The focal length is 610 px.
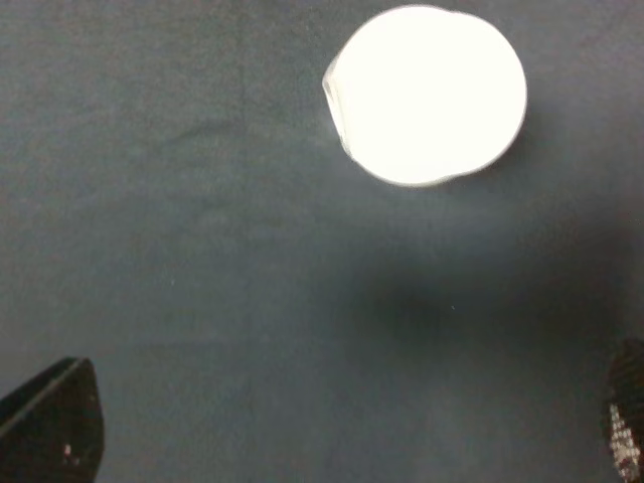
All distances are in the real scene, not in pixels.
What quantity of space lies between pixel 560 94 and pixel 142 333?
0.241m

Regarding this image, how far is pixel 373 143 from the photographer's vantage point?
201mm

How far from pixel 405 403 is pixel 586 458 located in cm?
11.4

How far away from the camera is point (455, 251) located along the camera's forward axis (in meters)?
0.318

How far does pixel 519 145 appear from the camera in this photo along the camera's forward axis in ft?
0.996

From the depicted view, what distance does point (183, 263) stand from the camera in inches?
12.25

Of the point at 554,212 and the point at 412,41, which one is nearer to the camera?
the point at 412,41

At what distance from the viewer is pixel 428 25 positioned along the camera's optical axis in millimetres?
189

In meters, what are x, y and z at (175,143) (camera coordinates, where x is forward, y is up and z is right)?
(0.295, 0.049, -0.073)

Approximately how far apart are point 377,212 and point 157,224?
0.363 feet

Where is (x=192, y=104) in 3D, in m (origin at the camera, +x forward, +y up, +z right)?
(0.291, 0.067, -0.064)

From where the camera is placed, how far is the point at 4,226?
0.982ft

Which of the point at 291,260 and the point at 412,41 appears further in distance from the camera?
the point at 291,260

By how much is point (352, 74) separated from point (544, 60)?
0.140m

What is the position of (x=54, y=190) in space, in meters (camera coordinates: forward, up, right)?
(0.297, 0.026, -0.132)

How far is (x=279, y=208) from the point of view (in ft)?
1.007

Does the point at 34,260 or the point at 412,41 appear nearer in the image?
the point at 412,41

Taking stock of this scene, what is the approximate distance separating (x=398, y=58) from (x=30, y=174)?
0.195 meters

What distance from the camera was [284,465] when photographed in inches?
13.66

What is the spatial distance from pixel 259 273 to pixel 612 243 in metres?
0.184

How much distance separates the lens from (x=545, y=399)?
0.346 metres
